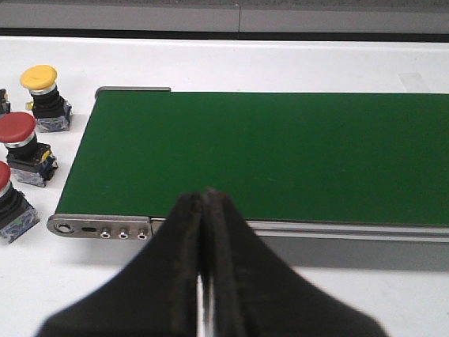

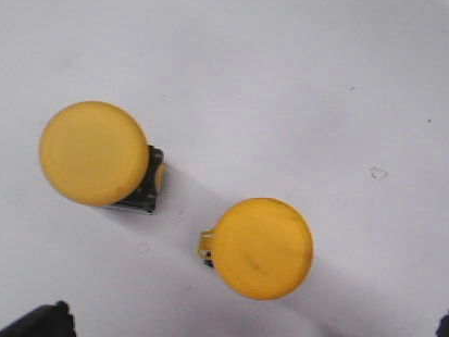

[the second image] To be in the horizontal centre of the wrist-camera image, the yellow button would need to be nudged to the right.
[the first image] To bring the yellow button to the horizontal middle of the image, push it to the right.
